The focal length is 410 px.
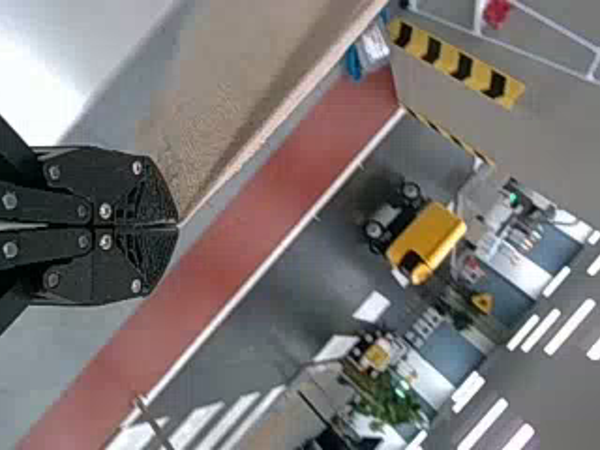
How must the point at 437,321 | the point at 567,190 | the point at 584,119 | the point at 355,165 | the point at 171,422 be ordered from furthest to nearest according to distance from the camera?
the point at 437,321 > the point at 171,422 > the point at 355,165 > the point at 567,190 > the point at 584,119

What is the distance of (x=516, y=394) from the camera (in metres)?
6.725

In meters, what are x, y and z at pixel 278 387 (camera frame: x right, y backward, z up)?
(-0.301, -5.780, -2.299)

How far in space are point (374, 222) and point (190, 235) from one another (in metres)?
2.210

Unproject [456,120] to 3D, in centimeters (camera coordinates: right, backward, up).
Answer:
(94.3, -240.9, 62.7)

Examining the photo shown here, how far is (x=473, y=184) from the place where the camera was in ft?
20.345

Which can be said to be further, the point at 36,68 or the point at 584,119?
the point at 584,119

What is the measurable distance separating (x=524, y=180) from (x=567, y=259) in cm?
1047.1

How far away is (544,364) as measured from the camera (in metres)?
6.715

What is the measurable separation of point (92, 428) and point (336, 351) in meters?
5.046

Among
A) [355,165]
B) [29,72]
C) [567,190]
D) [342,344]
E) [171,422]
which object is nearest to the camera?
[29,72]

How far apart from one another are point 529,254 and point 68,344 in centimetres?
1199.3

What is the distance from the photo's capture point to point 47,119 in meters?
0.450

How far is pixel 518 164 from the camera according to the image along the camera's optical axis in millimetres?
2276

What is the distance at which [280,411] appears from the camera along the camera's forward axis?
22.347ft

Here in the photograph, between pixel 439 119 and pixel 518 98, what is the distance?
0.727 metres

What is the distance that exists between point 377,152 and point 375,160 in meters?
0.085

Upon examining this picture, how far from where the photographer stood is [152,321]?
2.425 m

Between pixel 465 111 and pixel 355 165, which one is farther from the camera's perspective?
pixel 355 165

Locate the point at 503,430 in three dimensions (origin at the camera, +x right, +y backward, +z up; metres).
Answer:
(3.045, -5.951, -3.073)

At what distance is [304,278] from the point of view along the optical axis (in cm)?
380.6

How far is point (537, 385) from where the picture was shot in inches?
241.81

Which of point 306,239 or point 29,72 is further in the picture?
point 306,239
